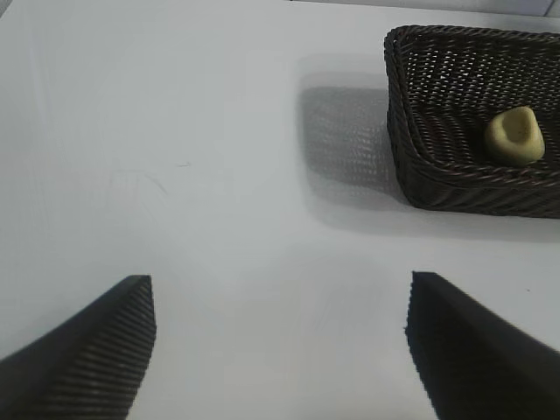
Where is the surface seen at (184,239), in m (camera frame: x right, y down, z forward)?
(-0.090, 0.036, 0.403)

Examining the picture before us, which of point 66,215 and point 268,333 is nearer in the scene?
point 268,333

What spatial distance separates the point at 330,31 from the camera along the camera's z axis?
2.033 feet

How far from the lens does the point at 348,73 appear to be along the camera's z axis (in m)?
0.568

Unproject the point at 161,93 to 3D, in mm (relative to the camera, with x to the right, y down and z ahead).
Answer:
(-142, -121, 520)

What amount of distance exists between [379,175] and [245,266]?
0.174m

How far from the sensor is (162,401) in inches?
12.68

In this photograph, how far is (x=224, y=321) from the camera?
0.360 meters

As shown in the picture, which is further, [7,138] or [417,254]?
[7,138]

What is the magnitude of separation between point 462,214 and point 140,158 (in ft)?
1.067

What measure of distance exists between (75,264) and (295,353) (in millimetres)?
197

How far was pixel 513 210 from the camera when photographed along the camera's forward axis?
0.431m

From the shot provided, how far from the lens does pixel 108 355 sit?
8.5cm

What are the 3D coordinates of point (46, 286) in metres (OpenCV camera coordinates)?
(-0.193, 0.071, 0.367)

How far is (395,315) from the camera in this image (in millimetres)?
375

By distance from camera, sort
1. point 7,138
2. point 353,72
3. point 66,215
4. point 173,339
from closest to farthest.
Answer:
point 173,339
point 66,215
point 7,138
point 353,72

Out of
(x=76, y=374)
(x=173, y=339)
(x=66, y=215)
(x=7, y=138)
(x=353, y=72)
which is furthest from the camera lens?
(x=353, y=72)

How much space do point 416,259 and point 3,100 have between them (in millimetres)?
462

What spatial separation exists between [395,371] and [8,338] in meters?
0.292

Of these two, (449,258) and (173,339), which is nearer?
(173,339)

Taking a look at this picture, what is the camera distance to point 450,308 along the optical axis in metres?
0.103

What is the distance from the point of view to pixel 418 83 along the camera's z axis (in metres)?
0.502

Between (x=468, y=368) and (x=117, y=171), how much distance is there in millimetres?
408
